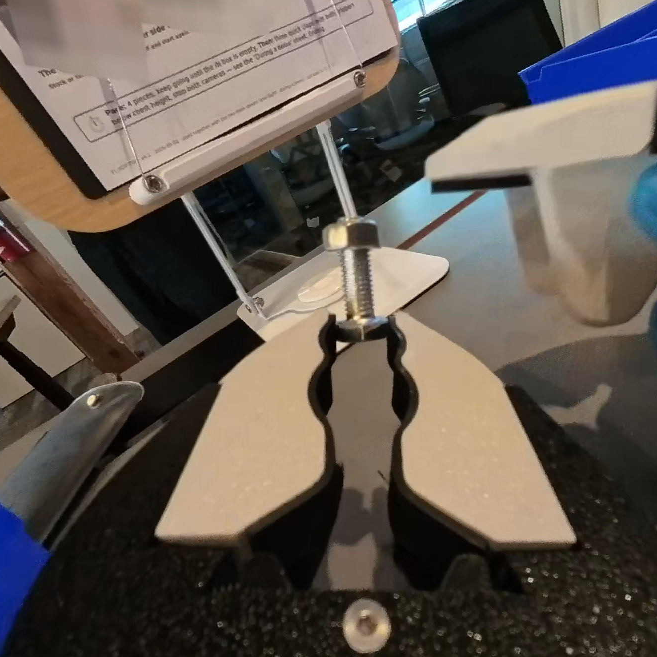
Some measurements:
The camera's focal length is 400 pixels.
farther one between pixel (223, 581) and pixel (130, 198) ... pixel (130, 198)
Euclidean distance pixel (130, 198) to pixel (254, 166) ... 3779 mm
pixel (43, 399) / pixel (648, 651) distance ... 3795 mm
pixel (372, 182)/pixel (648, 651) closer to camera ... pixel (648, 651)
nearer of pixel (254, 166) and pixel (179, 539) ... pixel (179, 539)
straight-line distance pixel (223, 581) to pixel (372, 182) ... 3942 mm
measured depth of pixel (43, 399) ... 3156 mm
